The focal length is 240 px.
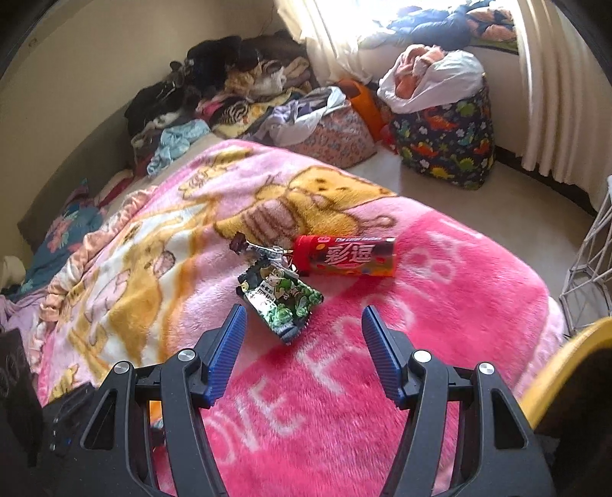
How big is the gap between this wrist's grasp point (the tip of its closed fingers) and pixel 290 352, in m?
0.065

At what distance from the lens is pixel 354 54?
1.097 metres

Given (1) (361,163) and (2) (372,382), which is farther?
(1) (361,163)

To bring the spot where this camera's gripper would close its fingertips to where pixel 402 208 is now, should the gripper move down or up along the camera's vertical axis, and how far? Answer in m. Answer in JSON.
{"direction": "up", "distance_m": 0.082}

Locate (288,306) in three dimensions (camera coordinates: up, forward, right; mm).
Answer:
(-46, 191, -13)

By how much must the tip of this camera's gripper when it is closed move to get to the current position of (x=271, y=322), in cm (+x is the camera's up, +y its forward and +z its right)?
(-2.0, 5.1, -2.8)

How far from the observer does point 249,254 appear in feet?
0.759

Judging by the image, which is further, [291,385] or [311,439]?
[291,385]

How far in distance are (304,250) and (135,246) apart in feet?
1.397

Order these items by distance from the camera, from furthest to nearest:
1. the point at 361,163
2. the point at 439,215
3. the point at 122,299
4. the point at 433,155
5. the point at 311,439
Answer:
the point at 361,163, the point at 433,155, the point at 122,299, the point at 439,215, the point at 311,439

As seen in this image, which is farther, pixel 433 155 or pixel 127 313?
pixel 433 155

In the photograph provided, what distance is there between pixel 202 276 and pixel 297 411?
0.188 metres

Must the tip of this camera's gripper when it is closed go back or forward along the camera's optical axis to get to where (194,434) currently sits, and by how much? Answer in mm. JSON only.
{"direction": "back", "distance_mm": 88}

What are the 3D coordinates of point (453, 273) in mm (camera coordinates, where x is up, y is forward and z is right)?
(-19, 168, 124)

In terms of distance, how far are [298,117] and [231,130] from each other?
1.674 ft

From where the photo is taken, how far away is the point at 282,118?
112.0 centimetres

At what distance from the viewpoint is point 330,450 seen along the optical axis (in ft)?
0.373

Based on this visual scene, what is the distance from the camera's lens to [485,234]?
70.3cm

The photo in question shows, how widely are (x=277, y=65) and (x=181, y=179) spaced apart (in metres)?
1.178

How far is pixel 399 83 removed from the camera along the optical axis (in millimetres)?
732

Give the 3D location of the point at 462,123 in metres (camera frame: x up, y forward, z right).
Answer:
(0.489, 0.645, 0.604)

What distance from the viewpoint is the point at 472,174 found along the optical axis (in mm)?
798

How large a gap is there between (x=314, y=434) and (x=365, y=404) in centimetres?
4.1

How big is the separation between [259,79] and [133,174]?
1165 mm

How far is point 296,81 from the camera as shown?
1.333 metres

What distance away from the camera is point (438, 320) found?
0.150 metres

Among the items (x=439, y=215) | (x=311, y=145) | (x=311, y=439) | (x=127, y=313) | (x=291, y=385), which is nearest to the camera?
(x=311, y=439)
